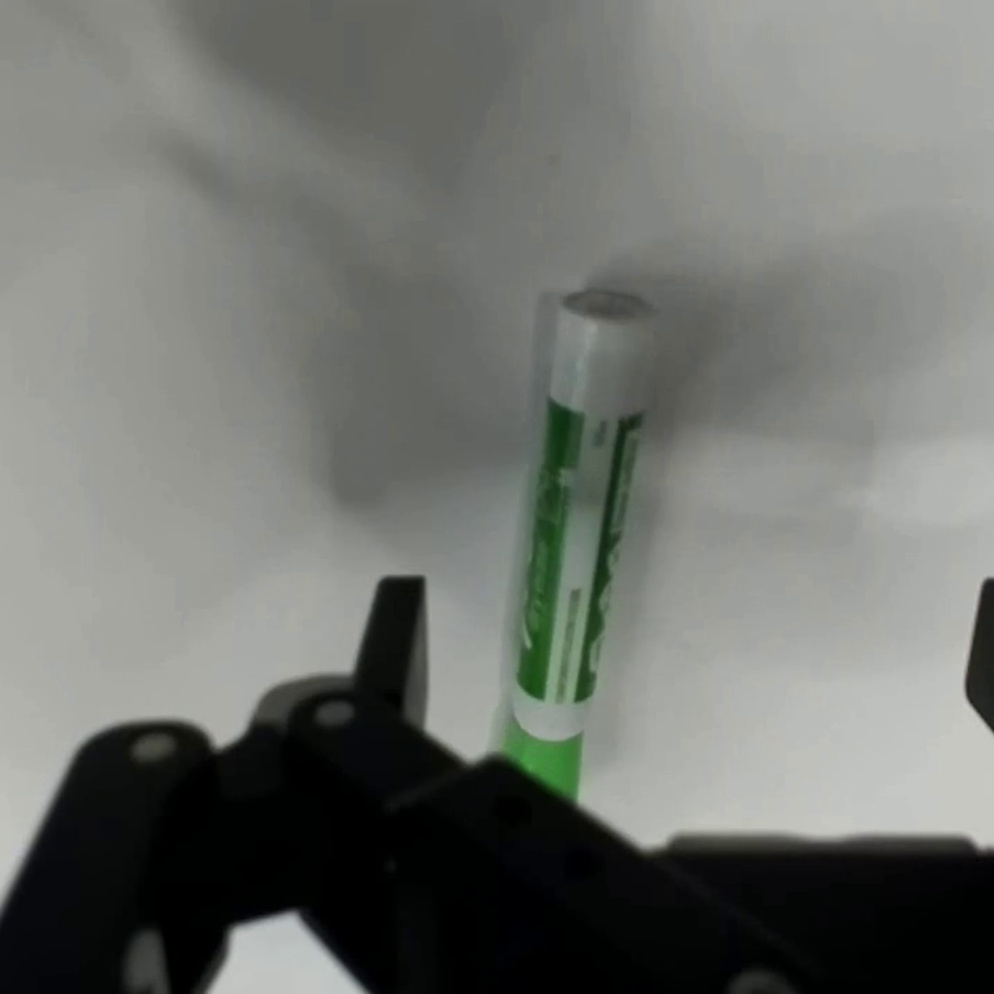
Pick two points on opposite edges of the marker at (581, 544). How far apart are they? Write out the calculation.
Real size ≈ 1.8 cm
Edge pixels: (524, 537), (620, 549)
Size in pixels = √((620 - 524)² + (549 - 537)²) = 97 px
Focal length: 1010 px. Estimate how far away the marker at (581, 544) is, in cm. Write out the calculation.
Depth = focal length · real size / size in pixels = 1010 · 1.8 / 97 = 18.7 cm
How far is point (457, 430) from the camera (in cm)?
19.5
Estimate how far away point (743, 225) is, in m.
0.18
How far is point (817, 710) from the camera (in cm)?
23.0
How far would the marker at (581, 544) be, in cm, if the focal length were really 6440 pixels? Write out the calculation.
Depth = focal length · real size / size in pixels = 6440 · 1.8 / 97 = 119.5 cm
